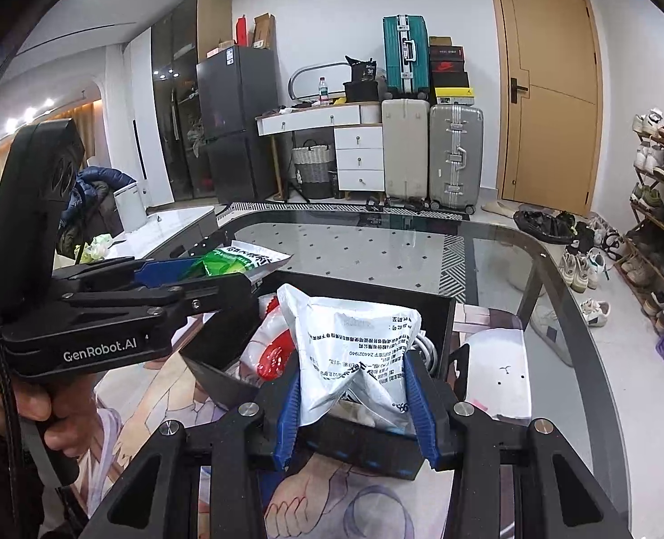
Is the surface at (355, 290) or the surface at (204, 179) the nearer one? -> surface at (355, 290)
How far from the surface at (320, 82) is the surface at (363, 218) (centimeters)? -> 160
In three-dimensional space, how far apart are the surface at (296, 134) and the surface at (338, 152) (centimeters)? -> 70
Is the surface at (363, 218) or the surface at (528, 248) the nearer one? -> surface at (528, 248)
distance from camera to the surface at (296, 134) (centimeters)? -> 229
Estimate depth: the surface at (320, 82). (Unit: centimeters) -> 162
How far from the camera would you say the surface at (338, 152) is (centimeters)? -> 185
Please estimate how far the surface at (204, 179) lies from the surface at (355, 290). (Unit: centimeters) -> 272
